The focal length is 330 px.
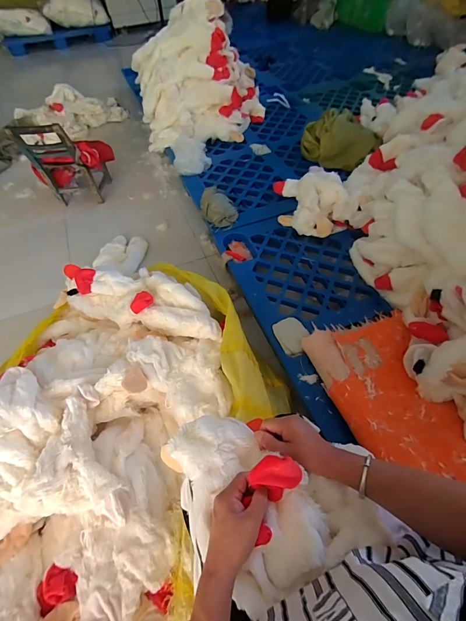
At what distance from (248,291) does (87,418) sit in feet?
2.17

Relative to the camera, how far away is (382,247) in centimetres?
113.2

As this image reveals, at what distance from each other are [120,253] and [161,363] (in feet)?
2.52

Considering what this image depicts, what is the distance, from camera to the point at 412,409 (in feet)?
2.87

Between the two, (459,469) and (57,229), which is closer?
(459,469)

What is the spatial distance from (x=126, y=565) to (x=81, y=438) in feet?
0.97

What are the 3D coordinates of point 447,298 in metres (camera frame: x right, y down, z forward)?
(0.584, -0.033, 0.893)

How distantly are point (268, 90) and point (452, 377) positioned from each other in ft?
8.05

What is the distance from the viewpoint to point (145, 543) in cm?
72.6

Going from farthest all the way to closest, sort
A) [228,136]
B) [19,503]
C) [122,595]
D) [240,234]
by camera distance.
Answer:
[228,136], [240,234], [19,503], [122,595]

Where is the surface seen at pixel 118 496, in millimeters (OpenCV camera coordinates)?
(-264, 430, 756)

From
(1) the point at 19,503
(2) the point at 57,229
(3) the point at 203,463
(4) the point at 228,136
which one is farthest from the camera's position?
(4) the point at 228,136

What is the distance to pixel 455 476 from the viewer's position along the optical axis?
0.77 meters

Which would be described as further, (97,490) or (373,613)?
(97,490)

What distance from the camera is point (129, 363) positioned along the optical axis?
0.91 meters

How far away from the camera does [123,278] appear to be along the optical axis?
1.14 metres

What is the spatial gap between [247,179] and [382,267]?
878 millimetres

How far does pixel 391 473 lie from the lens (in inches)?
17.61

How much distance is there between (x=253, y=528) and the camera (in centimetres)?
44.0

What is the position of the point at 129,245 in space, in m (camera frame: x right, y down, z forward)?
(-0.494, -0.310, 1.562)

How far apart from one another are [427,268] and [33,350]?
1.30 meters

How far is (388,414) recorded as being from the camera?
862 mm
